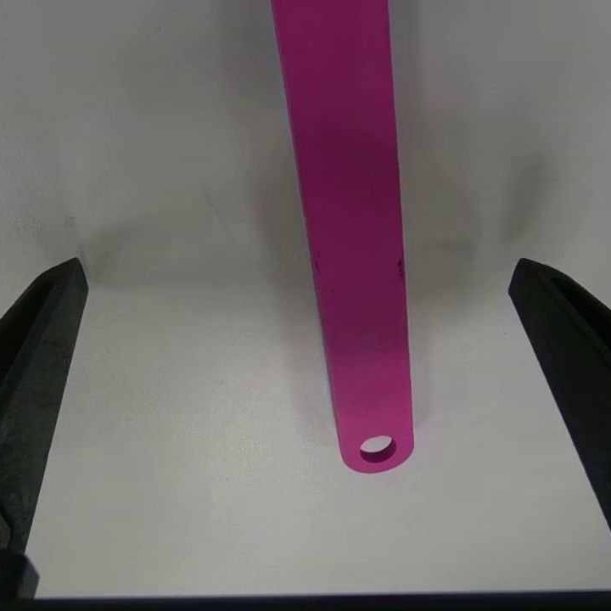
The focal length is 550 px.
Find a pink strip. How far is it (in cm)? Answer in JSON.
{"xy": [355, 254], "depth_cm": 11.6}
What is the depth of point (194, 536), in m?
0.172
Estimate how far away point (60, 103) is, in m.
0.109
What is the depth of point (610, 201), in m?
0.125
